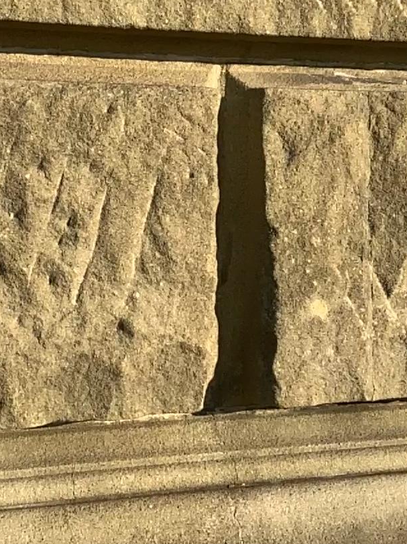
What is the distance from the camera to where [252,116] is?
1449mm

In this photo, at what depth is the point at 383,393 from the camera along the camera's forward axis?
154cm

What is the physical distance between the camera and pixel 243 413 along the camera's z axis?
5.15 feet

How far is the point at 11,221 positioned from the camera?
1.32 meters

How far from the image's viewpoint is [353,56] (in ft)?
5.13

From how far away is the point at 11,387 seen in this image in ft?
4.38

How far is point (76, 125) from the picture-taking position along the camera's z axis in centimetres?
133

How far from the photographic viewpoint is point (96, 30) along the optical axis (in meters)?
1.39

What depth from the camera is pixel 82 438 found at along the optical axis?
1.48 m
